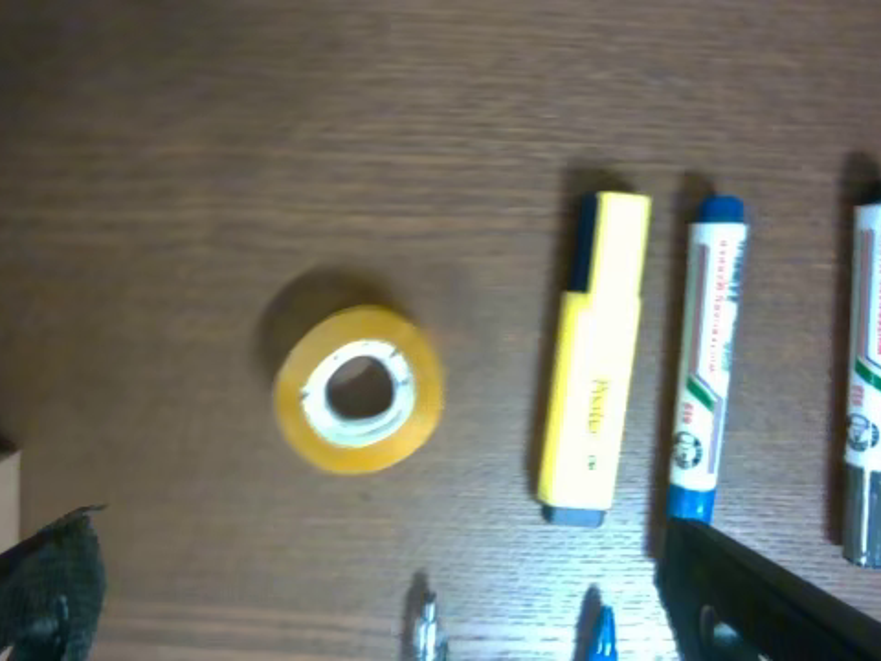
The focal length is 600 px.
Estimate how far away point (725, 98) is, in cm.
20.6
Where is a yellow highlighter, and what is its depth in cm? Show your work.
Position in the image: (601, 300)
Edges: (571, 525), (616, 193)
Span in pixels = sqrt((616 - 571)^2 + (525 - 193)^2) = 335 px
Real span: about 11.6 cm
Depth = focal length * real span / span in pixels = 600 * 11.6 / 335 = 20.8 cm
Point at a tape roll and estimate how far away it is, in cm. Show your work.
Position in the image: (351, 447)
Edges: (284, 429), (433, 354)
Span in pixels = sqrt((433 - 284)^2 + (429 - 354)^2) = 167 px
Real span: about 5.6 cm
Depth = focal length * real span / span in pixels = 600 * 5.6 / 167 = 20.1 cm
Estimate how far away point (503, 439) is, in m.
0.221
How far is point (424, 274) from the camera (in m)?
0.212
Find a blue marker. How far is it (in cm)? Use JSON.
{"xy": [718, 232], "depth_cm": 19.8}
